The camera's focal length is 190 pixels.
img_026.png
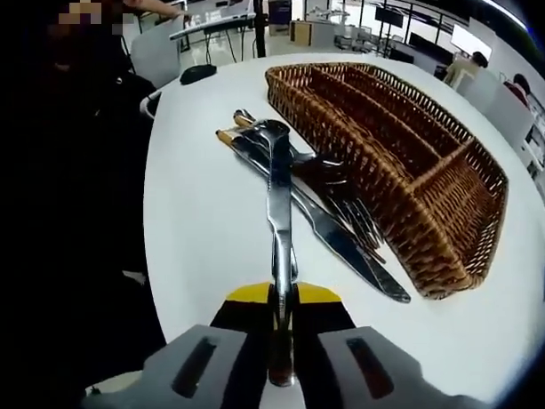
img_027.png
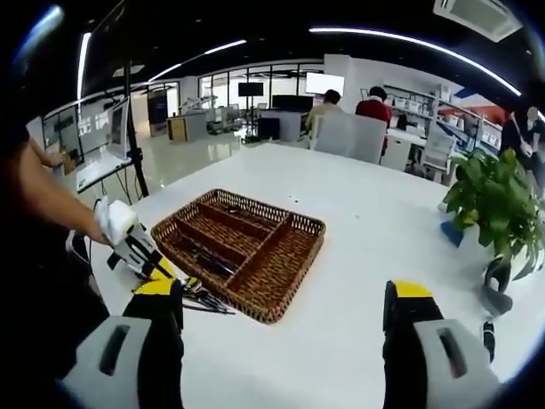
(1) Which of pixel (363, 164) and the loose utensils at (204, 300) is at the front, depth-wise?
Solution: The loose utensils at (204, 300) is the nearer one.
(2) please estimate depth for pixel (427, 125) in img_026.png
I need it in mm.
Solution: It's roughly 186 millimeters from the lens.
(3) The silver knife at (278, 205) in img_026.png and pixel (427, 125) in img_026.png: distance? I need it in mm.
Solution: About 248 millimeters.
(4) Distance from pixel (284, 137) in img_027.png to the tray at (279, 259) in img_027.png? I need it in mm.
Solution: Somewhere around 4352 millimeters.
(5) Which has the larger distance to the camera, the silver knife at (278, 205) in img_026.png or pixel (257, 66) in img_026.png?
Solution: Pixel (257, 66) in img_026.png, I'd say.
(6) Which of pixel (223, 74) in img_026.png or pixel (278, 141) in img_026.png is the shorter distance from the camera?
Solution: It's pixel (278, 141) in img_026.png.
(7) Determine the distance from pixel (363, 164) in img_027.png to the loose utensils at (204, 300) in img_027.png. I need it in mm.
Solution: Close to 1002 millimeters.
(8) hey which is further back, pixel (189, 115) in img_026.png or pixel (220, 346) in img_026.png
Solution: That would be pixel (189, 115) in img_026.png.
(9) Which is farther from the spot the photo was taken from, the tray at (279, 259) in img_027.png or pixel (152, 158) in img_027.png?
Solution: Pixel (152, 158) in img_027.png, by depth.
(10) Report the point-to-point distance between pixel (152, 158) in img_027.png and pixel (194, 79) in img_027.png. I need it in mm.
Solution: Looks like 3796 millimeters.
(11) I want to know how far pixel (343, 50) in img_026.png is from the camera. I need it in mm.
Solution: 3421 millimeters, roughly.
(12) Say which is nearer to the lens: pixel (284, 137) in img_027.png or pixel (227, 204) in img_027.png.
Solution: Pixel (227, 204) in img_027.png, it seems.
